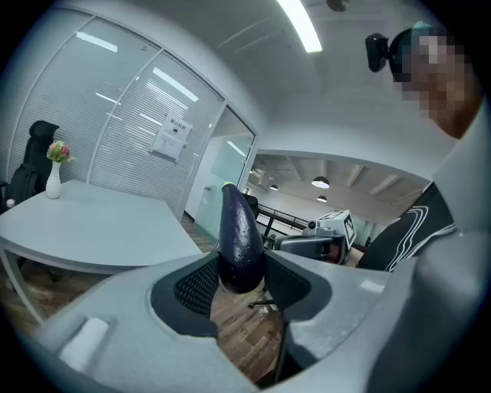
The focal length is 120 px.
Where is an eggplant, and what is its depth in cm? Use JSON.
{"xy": [239, 238], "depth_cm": 9.6}
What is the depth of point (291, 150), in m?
1.933
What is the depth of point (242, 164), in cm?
226.5
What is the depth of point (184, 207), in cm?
147.0
